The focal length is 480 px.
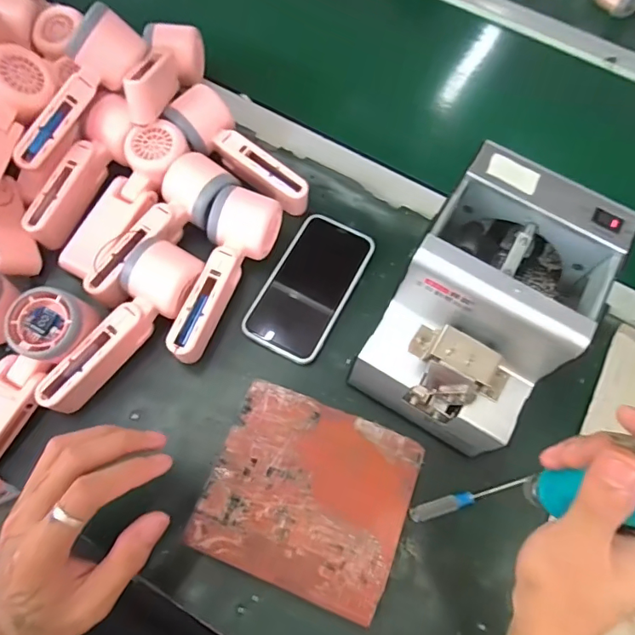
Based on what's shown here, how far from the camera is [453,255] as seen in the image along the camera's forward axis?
32.1cm

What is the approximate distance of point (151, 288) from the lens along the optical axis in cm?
41.4

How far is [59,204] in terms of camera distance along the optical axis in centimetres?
44.7

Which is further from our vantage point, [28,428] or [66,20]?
[66,20]

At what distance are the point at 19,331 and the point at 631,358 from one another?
0.53m

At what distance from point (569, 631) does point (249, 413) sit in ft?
0.79

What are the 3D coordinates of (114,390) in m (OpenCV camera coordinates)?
(-0.175, 0.063, 0.418)

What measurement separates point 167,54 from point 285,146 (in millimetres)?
145

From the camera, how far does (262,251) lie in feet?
1.48

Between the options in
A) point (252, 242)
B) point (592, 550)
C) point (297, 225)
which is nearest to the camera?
point (592, 550)

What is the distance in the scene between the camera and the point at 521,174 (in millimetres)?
344

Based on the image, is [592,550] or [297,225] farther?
[297,225]

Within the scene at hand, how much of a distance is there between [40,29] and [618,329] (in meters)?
0.65

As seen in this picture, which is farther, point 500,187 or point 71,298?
point 71,298

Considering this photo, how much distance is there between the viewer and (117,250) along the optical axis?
427 millimetres

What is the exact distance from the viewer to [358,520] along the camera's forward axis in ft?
1.16

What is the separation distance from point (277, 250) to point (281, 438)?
0.19 metres

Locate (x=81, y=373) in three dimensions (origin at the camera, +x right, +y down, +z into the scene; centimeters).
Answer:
(-18.8, 4.4, 38.5)

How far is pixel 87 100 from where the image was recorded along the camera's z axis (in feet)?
1.48

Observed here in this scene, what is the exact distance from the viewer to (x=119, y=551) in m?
0.30

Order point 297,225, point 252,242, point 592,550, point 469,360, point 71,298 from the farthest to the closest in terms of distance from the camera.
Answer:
point 297,225 > point 252,242 > point 71,298 > point 469,360 > point 592,550

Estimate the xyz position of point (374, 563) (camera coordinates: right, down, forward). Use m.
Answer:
(0.041, 0.174, 0.342)

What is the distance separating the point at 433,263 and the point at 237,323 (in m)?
0.20
